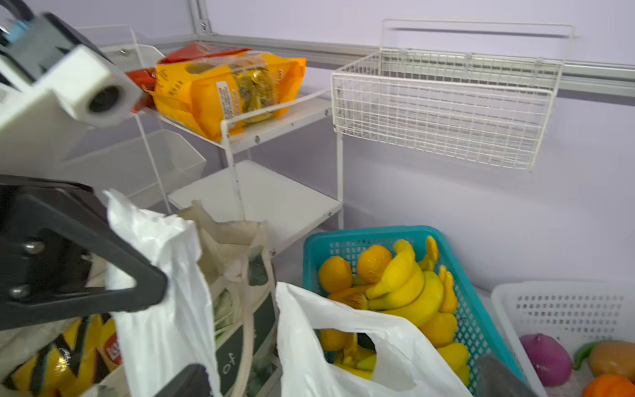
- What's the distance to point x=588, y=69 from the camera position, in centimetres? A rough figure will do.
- Looks like 36 centimetres.
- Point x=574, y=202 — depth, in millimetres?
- Maybe 452 millimetres.
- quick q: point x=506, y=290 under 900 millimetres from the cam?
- Yes.
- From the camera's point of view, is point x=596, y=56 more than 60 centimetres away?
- No.
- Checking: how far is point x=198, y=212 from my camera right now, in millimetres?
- Maybe 416 millimetres.
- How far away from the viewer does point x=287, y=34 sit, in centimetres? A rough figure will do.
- The depth is 63 centimetres.
